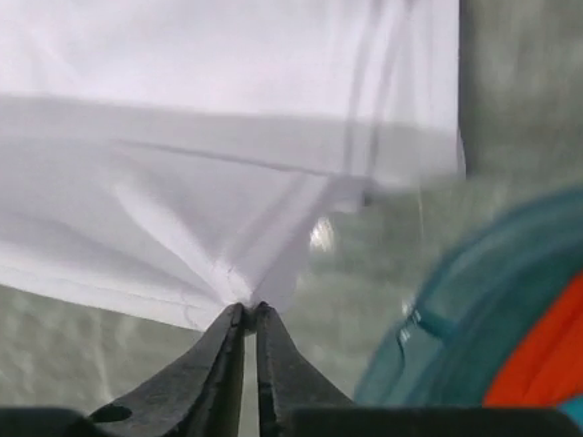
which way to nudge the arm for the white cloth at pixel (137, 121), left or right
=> left
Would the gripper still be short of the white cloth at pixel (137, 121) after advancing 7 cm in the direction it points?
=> yes
